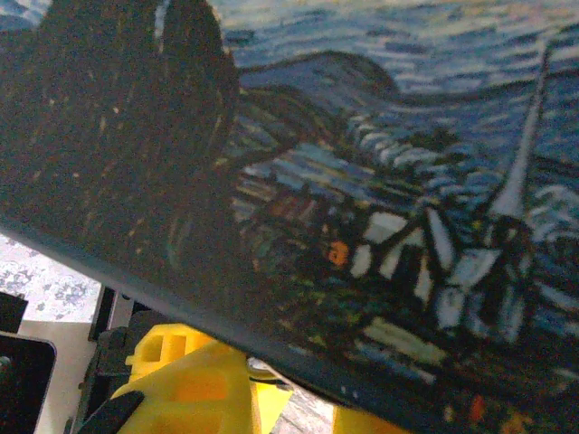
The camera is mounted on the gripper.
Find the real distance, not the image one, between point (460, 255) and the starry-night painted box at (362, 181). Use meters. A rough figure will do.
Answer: 0.02
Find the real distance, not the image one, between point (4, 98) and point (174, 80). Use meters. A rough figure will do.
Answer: 0.04
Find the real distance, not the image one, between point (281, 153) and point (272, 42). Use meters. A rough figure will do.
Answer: 0.02
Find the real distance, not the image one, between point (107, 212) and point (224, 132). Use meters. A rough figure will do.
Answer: 0.03
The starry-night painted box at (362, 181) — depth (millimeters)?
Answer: 59
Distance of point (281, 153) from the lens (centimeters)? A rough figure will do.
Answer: 6
